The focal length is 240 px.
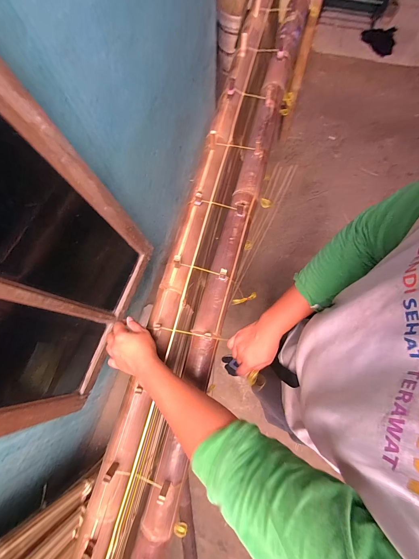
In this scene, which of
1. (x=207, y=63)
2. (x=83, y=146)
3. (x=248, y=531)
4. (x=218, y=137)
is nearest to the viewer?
(x=248, y=531)

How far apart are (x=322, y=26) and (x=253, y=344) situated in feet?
8.546

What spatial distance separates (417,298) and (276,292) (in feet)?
4.297

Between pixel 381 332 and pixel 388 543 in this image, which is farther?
pixel 381 332

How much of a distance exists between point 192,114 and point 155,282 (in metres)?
0.920

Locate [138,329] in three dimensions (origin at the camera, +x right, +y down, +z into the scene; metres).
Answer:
(-0.159, 0.111, 0.527)

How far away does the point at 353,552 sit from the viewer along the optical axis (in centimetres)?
17.4

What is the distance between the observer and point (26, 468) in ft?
2.594

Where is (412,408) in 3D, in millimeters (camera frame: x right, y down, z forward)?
(164, 105, 190)

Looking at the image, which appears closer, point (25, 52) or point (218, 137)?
point (25, 52)

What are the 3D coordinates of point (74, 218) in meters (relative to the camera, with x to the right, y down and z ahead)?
(-0.405, -0.179, 0.725)

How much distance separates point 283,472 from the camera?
258 millimetres

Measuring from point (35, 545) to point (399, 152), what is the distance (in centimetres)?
272.1

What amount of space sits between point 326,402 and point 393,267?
0.188 m

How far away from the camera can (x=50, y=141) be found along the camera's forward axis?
1.404 ft

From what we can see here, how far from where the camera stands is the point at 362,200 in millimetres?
1618

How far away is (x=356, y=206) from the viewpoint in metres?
1.597

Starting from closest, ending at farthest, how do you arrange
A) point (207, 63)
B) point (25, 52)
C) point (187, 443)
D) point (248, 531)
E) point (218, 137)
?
1. point (248, 531)
2. point (187, 443)
3. point (25, 52)
4. point (218, 137)
5. point (207, 63)

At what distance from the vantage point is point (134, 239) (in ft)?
2.440

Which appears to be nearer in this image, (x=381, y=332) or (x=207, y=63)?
(x=381, y=332)

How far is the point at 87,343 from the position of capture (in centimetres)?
83.0

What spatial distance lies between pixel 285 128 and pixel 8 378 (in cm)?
203.8

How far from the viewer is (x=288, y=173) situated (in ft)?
5.611
